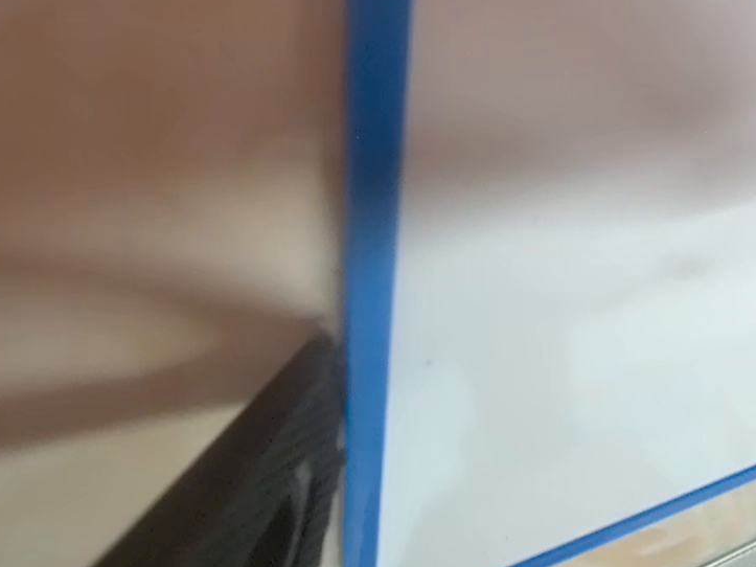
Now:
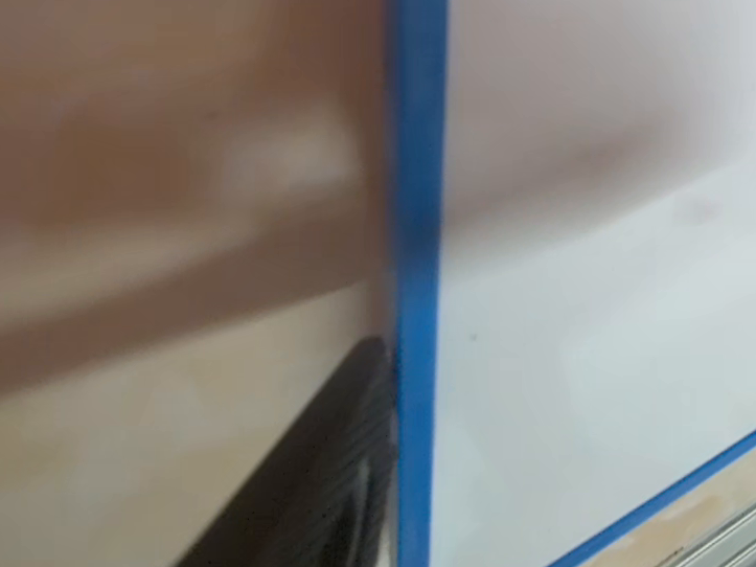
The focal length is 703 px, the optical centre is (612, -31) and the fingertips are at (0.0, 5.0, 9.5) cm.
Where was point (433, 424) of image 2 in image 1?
[385, 417]
